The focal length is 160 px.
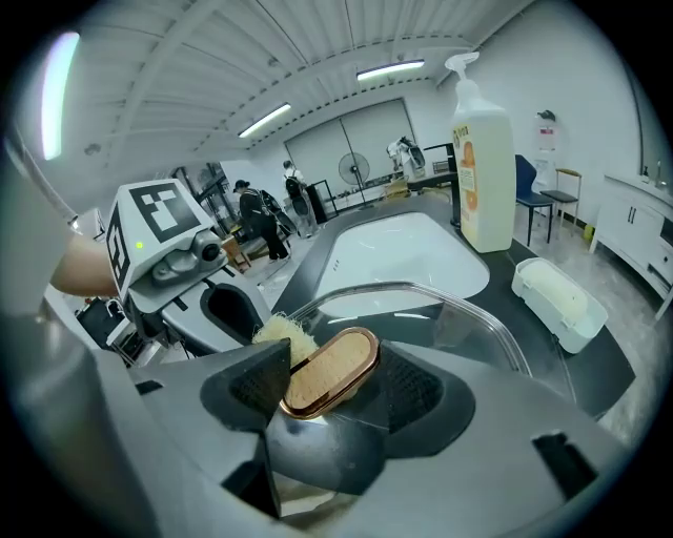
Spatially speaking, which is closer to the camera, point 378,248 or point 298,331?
point 298,331

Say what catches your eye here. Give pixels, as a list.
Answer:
- glass pot lid [451, 316]

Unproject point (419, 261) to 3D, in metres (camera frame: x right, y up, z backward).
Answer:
(0.162, 0.009, -0.286)

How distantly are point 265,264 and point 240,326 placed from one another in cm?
323.1

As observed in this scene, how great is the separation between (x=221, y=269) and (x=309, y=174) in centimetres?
471.6

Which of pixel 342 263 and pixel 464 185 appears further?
pixel 342 263

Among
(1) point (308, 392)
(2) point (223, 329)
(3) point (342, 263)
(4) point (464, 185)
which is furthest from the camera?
(3) point (342, 263)

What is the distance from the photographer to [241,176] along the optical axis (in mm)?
3885

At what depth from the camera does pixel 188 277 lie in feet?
0.347

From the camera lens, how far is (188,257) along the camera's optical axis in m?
0.107

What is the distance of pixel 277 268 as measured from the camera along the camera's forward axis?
2726 mm

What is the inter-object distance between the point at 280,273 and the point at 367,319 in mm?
2484

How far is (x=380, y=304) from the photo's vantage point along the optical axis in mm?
212

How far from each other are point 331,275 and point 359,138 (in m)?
4.683

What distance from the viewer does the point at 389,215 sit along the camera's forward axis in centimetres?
55.9

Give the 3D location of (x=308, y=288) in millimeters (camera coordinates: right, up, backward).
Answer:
(-56, -47, -329)

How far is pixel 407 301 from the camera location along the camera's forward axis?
198mm

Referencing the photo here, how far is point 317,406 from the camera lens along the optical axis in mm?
80
